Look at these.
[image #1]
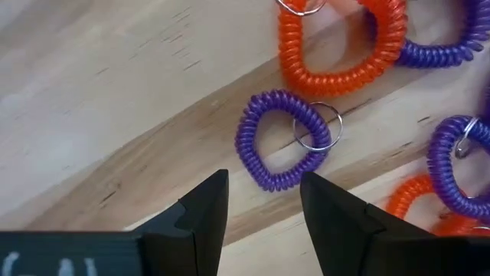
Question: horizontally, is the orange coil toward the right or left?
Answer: right

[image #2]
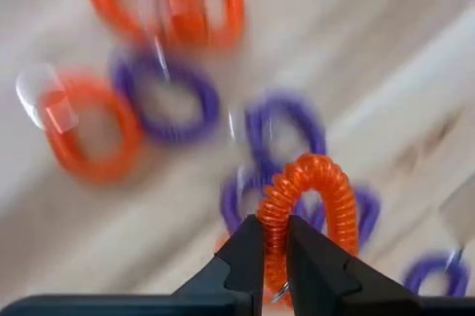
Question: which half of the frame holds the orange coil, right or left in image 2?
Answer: left

